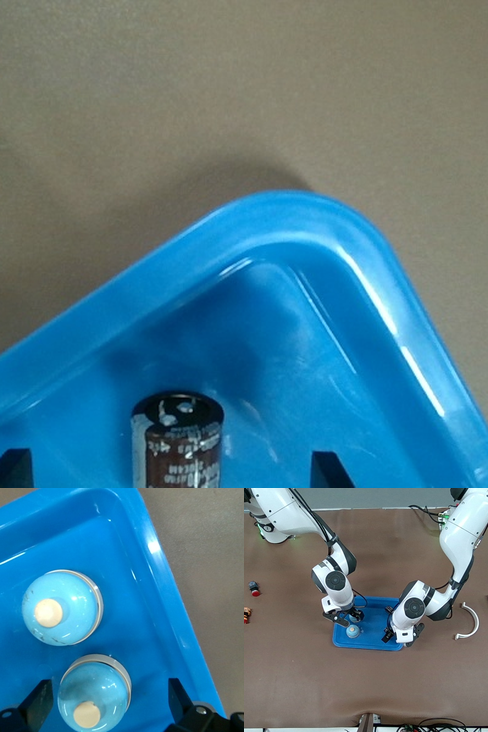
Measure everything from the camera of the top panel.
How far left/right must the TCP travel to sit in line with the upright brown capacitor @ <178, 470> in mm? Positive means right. 3
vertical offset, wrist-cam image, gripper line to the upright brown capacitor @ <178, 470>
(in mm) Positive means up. 11
